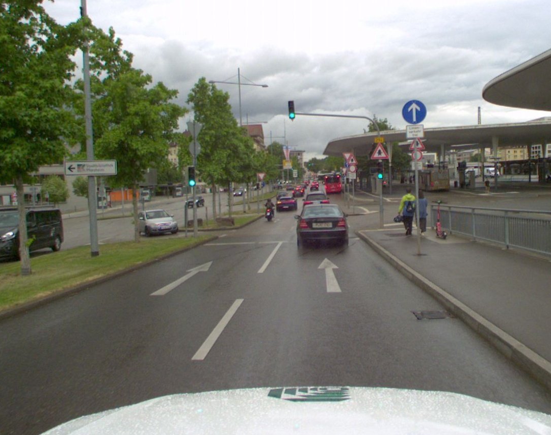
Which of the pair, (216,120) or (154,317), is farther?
(216,120)

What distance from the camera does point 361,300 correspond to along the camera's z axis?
7.48m

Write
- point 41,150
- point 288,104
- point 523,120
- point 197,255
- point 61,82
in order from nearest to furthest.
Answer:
point 41,150 → point 61,82 → point 197,255 → point 288,104 → point 523,120

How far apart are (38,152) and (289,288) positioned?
6.14 metres

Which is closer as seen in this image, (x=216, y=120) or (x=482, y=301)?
(x=482, y=301)

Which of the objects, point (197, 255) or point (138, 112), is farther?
point (138, 112)

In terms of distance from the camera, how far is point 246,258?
1341 cm

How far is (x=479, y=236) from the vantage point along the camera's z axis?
46.4 ft

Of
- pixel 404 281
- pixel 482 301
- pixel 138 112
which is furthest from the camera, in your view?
pixel 138 112

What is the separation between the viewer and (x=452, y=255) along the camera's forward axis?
36.2ft

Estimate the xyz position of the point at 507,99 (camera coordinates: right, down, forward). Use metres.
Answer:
(14.72, -7.39, 30.22)

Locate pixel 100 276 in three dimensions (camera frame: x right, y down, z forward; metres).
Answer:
(-3.52, 1.18, 10.31)

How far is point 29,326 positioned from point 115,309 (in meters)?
1.15

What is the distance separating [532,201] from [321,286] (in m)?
36.3

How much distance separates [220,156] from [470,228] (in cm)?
1747

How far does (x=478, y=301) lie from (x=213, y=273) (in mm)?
6092

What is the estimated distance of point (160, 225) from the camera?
2714 centimetres

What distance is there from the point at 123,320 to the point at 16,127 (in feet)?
19.9

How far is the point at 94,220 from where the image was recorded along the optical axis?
2123 inches

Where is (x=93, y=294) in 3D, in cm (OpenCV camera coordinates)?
(-317, 132, 891)

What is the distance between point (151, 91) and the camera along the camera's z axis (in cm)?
1813

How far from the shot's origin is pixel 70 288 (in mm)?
9067

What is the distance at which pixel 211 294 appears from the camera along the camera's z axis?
27.6ft
